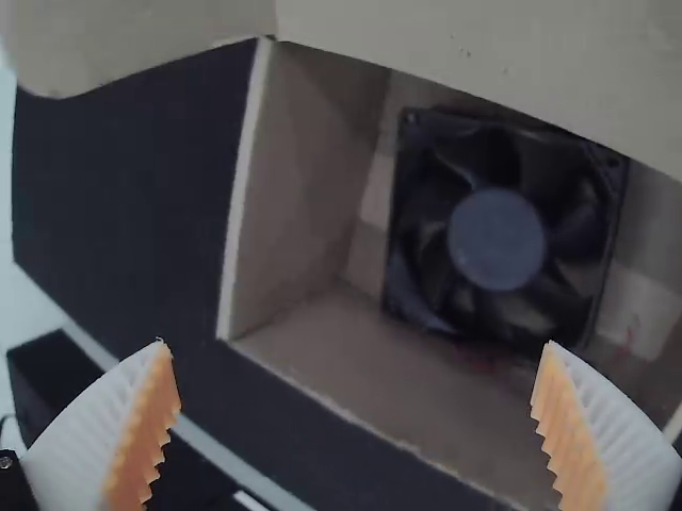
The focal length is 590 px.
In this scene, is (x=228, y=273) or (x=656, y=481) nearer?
(x=656, y=481)

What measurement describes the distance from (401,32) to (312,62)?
0.06m

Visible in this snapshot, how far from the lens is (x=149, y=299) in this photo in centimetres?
40.8

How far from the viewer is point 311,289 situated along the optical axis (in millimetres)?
285

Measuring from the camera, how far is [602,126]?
0.13 metres

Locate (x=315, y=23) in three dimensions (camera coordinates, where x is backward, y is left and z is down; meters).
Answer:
(-0.164, 0.010, -0.074)

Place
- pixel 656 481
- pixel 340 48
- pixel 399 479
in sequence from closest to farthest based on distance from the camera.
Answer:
pixel 656 481, pixel 340 48, pixel 399 479

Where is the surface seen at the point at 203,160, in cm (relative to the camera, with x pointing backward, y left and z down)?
(-34.3, 8.9, -6.6)

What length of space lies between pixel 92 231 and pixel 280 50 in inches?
12.22

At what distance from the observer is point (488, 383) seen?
0.847ft

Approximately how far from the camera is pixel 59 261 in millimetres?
476

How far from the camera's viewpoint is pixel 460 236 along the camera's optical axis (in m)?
0.25

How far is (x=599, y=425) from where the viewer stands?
100mm

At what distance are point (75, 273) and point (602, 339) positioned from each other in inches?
16.49

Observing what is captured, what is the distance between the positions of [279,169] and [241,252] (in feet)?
0.12

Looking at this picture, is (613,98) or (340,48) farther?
(340,48)

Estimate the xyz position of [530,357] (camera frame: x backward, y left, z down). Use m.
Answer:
(-0.246, -0.080, 0.039)

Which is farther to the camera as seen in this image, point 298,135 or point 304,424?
point 304,424

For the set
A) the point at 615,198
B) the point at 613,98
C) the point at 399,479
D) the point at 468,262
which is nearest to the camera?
the point at 613,98

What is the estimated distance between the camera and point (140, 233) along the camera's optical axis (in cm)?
39.6

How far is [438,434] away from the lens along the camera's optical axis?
8.91 inches

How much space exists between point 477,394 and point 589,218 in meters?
0.09

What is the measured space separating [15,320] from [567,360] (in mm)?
621
